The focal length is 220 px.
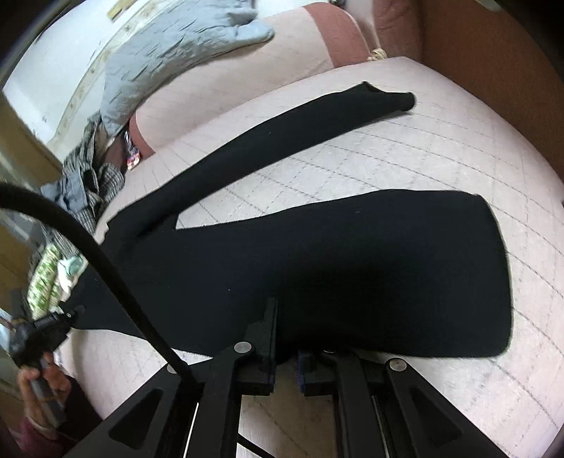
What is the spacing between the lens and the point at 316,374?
0.227 feet

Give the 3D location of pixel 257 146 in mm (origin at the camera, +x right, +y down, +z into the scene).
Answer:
(-28, -112, 220)

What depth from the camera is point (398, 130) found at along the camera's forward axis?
177 mm

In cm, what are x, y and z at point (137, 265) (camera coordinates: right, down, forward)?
(-17.6, 2.2, 21.9)

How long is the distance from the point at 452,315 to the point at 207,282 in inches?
6.56

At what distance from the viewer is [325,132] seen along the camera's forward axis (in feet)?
0.679

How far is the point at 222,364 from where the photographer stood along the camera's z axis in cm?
6.8

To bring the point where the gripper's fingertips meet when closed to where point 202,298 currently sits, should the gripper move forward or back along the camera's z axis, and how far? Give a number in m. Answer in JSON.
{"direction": "forward", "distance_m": 0.025}

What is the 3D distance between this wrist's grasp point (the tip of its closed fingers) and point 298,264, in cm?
2.8

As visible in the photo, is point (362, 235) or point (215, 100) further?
point (215, 100)

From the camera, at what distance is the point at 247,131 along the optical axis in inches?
9.39

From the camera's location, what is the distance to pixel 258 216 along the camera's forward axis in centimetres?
18.7

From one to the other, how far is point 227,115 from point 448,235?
0.484m

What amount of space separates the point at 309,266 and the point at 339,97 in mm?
193

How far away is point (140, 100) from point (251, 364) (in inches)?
31.57

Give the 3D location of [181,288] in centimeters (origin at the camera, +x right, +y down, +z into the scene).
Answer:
(-8.7, 3.5, 16.9)

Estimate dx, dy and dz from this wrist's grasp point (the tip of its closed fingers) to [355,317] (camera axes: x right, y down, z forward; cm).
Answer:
(3.7, 0.0, -2.4)

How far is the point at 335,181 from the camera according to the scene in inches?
6.80

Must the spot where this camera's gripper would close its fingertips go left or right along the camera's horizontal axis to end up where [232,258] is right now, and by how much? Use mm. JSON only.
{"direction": "left", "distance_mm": 40}

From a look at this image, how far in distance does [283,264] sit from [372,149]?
13.7 cm

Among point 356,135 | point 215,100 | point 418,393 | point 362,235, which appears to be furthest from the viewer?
point 215,100

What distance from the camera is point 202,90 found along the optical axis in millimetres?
443

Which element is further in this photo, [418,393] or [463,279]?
[463,279]

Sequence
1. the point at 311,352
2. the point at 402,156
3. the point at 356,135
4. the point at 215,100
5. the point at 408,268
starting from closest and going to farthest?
the point at 311,352 < the point at 408,268 < the point at 402,156 < the point at 356,135 < the point at 215,100

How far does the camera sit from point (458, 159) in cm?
13.1

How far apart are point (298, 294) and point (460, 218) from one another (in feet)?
0.378

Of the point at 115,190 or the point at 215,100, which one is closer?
the point at 215,100
